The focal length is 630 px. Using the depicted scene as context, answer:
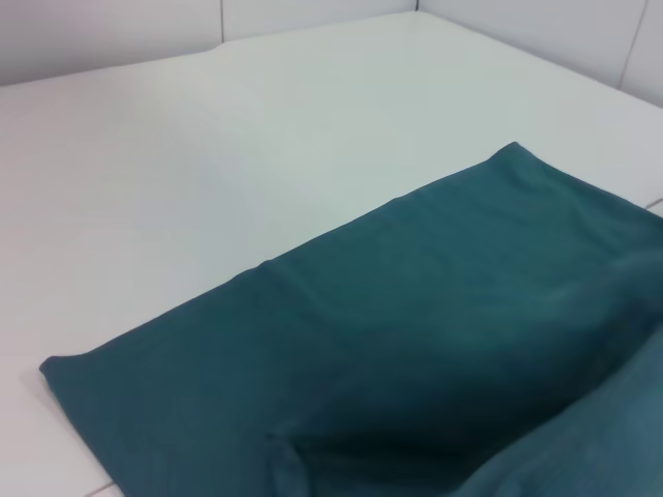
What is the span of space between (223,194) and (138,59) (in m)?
0.361

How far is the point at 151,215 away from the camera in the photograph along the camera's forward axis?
1.839 ft

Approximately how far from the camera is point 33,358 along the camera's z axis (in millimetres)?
418

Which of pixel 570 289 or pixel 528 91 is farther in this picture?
pixel 528 91

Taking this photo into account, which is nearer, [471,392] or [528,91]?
[471,392]

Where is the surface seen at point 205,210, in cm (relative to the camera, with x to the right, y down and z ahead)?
(-10.8, -3.8, 57.2)

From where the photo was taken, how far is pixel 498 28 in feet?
3.314

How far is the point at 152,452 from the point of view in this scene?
0.365 metres

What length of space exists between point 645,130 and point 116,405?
69.2 centimetres

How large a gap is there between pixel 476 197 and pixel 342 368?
267 millimetres

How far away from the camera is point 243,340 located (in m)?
0.442

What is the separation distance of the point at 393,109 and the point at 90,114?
0.354 metres

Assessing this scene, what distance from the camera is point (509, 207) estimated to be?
23.76 inches

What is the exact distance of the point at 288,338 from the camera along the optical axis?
447 millimetres

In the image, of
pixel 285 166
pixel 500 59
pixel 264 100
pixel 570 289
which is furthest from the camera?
pixel 500 59

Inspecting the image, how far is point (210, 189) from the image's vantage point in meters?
0.601

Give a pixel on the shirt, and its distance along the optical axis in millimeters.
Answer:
(434, 331), 461 millimeters

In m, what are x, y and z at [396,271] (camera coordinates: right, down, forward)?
(0.058, 0.015, 0.516)
